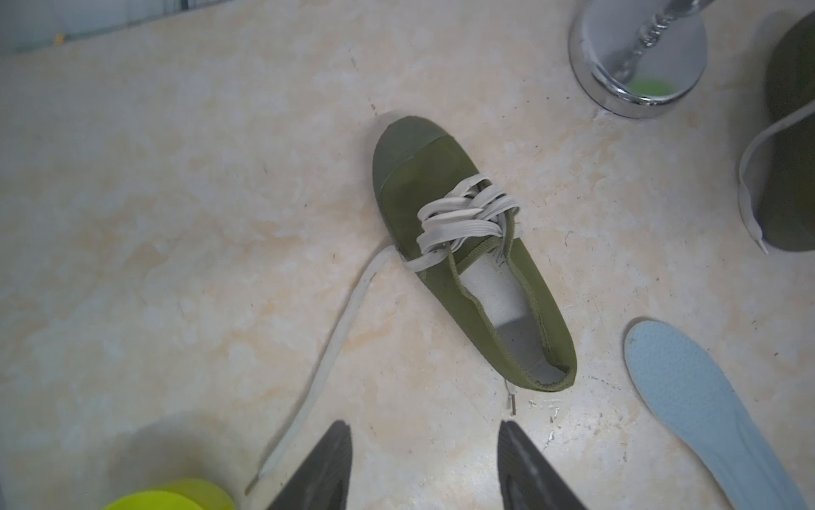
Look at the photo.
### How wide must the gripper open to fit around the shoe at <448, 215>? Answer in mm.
Around 83 mm, I'd say.

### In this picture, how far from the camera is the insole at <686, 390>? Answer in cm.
27.8 cm from the camera.

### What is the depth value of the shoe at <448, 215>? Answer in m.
It's about 0.202 m away.

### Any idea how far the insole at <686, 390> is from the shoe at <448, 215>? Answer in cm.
They're about 29.3 cm apart.

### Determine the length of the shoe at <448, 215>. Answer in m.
I make the shoe at <448, 215> about 0.245 m.

